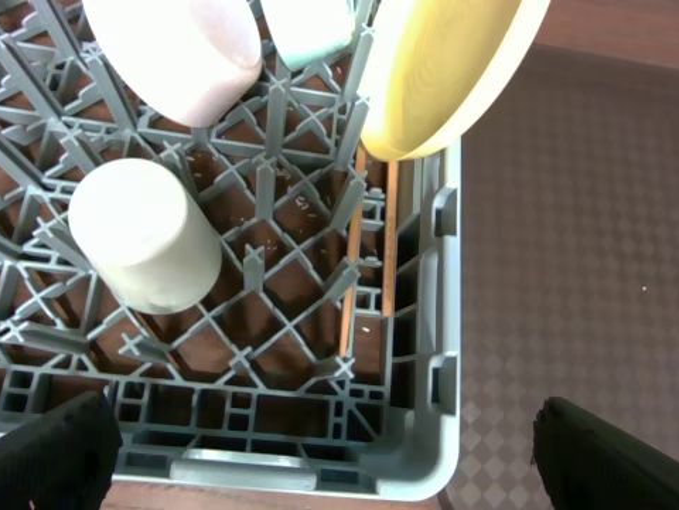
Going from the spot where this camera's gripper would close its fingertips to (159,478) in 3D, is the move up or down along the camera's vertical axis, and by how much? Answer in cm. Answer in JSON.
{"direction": "down", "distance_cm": 6.7}

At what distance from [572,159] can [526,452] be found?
0.808ft

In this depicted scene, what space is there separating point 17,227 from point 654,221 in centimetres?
49.6

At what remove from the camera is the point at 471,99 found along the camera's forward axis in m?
0.228

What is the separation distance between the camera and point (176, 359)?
306mm

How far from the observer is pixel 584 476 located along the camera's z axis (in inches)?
3.15

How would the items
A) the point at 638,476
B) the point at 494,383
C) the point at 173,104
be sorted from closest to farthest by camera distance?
1. the point at 638,476
2. the point at 173,104
3. the point at 494,383

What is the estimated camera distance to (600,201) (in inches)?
15.63

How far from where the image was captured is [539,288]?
0.363m

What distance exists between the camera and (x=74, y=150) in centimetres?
24.9

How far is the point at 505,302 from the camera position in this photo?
0.355 metres

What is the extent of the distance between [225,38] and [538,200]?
0.272 metres

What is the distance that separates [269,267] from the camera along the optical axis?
0.330 m

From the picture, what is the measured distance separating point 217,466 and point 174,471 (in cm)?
1.9

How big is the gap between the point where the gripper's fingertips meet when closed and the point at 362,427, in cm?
22.2

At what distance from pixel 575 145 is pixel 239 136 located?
11.42 inches

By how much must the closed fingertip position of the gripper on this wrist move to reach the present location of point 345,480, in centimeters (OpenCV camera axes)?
(0.7, 7.8, 13.1)

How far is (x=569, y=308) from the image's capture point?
363 millimetres

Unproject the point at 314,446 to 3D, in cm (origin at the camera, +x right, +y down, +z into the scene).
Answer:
(-1.6, 12.2, 29.2)

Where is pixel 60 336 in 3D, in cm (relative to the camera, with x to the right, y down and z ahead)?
(-16.2, 4.7, 26.0)

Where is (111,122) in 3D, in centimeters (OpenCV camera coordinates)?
(-17.0, -9.8, 33.5)

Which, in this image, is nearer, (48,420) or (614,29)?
(48,420)

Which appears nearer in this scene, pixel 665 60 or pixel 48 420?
pixel 48 420

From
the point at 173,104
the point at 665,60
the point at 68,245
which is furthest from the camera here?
the point at 665,60

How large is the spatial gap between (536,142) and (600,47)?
143 millimetres

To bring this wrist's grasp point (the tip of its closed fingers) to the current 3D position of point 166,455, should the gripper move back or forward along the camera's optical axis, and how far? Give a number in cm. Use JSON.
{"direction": "forward", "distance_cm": 12.6}

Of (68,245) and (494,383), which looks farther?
(494,383)
